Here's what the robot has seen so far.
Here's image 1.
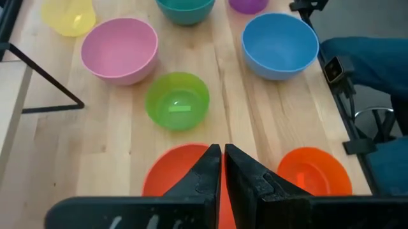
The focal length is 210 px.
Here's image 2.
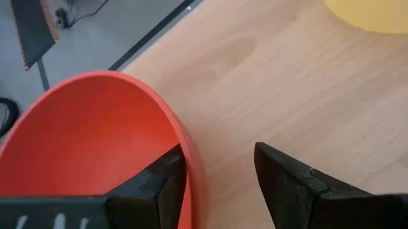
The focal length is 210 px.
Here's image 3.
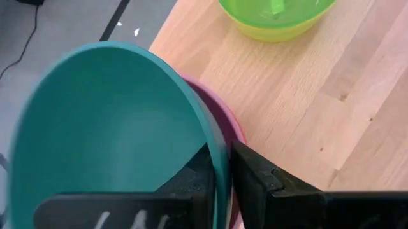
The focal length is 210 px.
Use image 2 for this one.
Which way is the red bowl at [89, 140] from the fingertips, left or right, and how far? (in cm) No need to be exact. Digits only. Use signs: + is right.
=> -10
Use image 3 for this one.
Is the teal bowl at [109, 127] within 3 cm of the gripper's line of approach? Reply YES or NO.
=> NO
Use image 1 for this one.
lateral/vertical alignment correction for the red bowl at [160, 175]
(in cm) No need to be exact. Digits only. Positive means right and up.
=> -8, -15
